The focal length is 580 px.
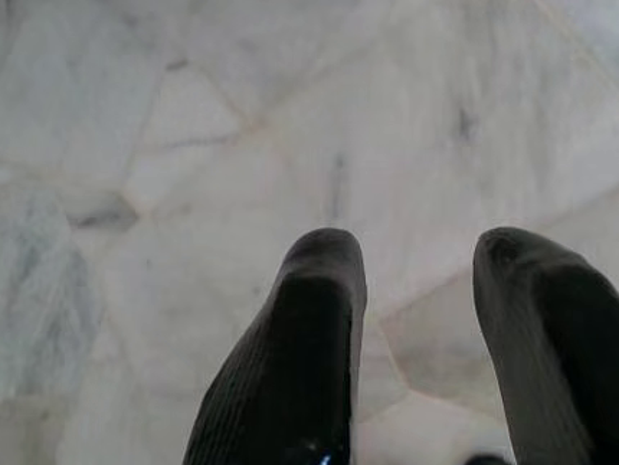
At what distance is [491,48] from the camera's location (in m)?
0.71

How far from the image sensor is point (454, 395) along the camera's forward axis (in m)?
0.65

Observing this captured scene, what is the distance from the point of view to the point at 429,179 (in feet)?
2.30

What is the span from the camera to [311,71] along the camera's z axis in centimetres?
79.0

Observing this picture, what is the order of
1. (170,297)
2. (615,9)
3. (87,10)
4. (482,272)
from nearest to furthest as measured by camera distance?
(482,272), (615,9), (170,297), (87,10)

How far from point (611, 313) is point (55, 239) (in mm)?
893

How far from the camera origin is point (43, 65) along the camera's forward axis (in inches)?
36.40

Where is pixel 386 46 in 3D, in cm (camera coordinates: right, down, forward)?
(10.2, -24.8, 75.8)

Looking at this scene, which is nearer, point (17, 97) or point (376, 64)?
point (376, 64)

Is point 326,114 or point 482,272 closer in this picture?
point 482,272

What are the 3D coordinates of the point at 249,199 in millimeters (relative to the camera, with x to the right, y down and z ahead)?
(-79, -46, 778)

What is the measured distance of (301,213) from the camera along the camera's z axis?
0.75 metres

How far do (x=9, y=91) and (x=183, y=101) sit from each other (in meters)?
0.31

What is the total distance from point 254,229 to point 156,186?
0.17 meters

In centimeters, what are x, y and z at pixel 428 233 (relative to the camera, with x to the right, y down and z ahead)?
(14.2, 0.0, 68.9)

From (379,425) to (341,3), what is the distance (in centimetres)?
55.6

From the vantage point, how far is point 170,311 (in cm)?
78.1

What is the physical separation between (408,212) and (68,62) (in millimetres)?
588

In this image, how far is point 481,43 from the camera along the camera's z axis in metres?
0.71

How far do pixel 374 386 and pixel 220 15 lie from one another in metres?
0.57

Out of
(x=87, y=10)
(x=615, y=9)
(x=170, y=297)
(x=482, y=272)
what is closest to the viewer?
(x=482, y=272)

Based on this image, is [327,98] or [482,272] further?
[327,98]

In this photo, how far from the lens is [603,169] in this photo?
640 mm
